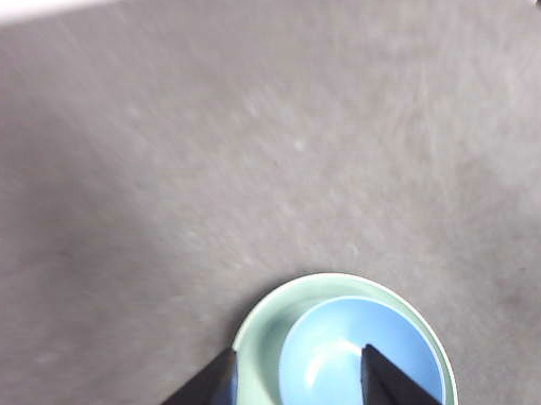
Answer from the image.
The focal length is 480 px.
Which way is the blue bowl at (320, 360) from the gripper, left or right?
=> That's right.
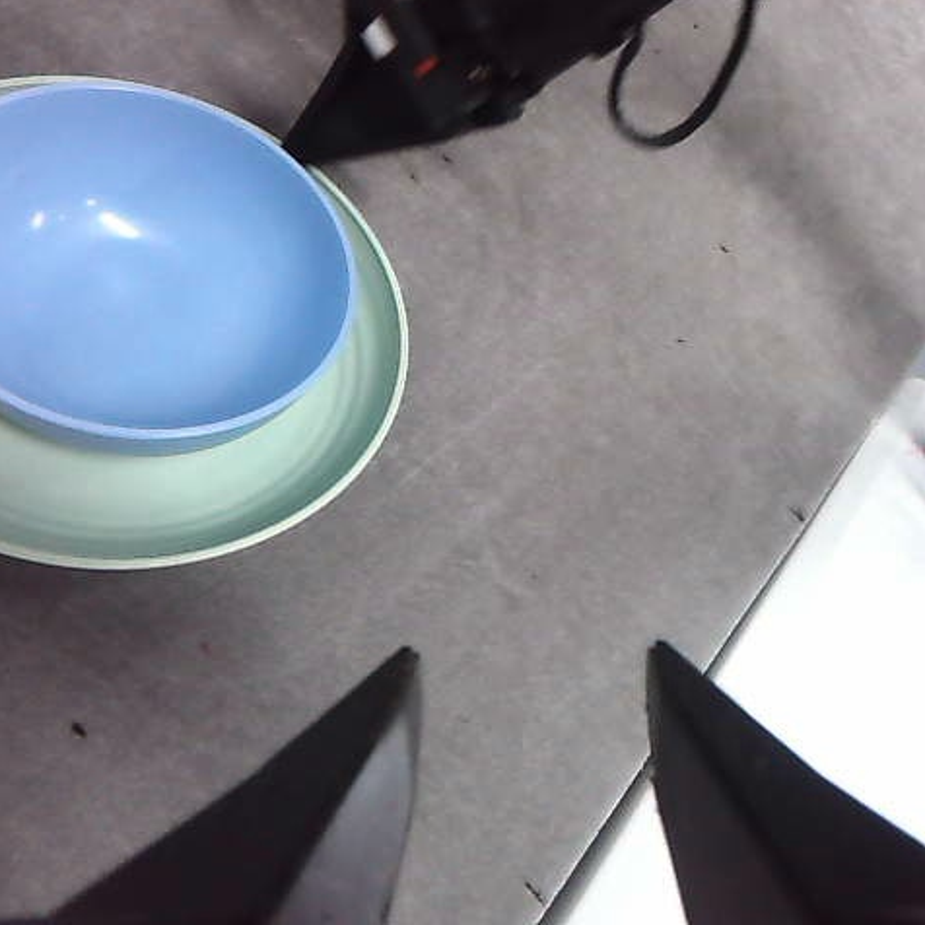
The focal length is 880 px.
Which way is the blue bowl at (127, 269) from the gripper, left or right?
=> That's left.
